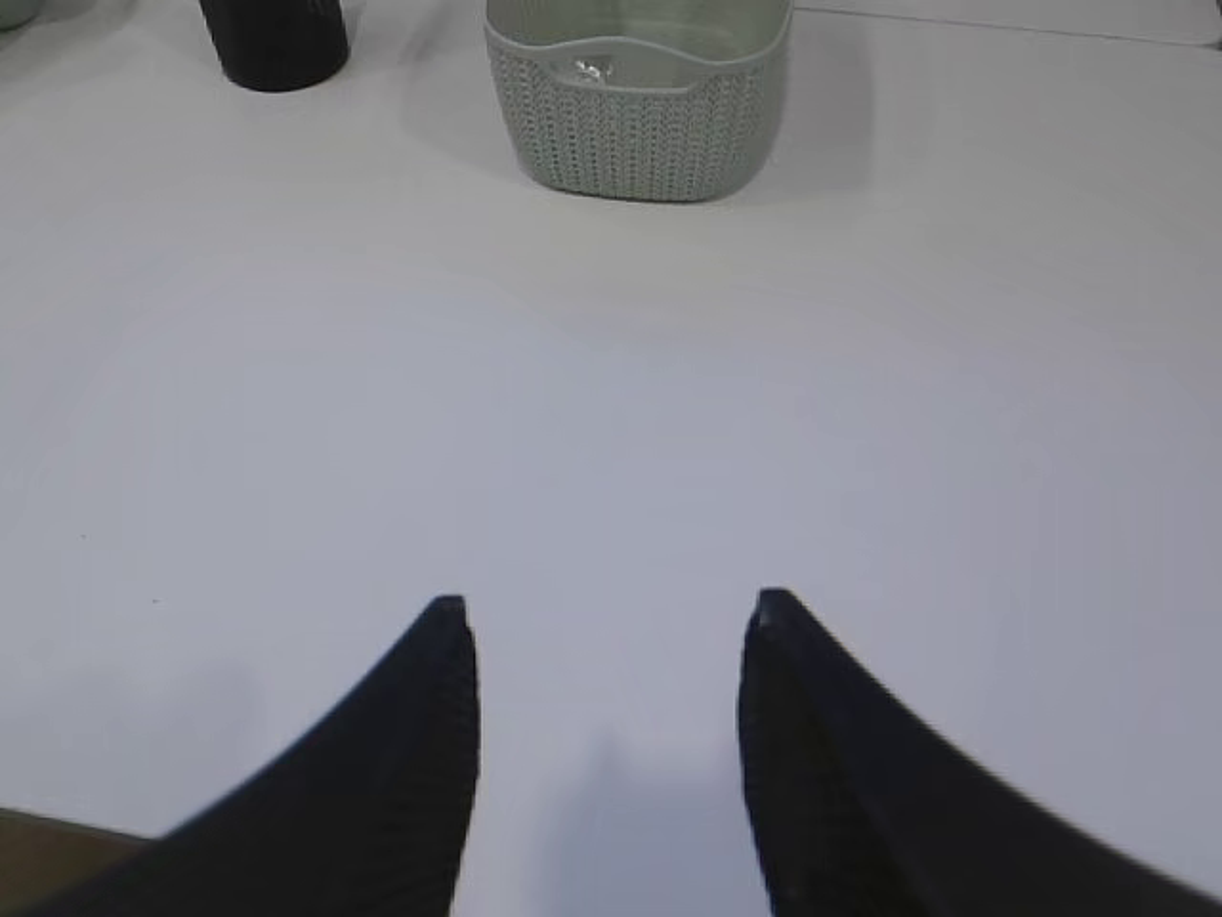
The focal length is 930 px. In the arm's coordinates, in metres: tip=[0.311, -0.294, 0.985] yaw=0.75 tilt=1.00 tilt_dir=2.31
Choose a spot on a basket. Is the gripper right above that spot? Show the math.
Basket: at (638, 100)
Going straight down, the gripper lands at: (581, 862)
Offset right in the picture: about 0.028 m
Offset up in the picture: about 0.338 m
Picture right, in the arm's axes = (cos(yaw), sin(yaw)) = (cos(0.75), sin(0.75)) = (0.732, 0.682)
Picture up, in the arm's axes = (-sin(yaw), cos(yaw)) = (-0.682, 0.732)
Move = offset right * picture right + offset up * picture up = 0.028 * (0.732, 0.682) + 0.338 * (-0.682, 0.732) = (-0.210, 0.267) m
New position = tip + move = (0.311, -0.294) + (-0.210, 0.267) = (0.101, -0.027) m
Distance to move = sqrt((-0.210)^2 + 0.267^2) = 0.340 m
Lined up (within 0.02 m)? 0.340 >= 0.02, so no
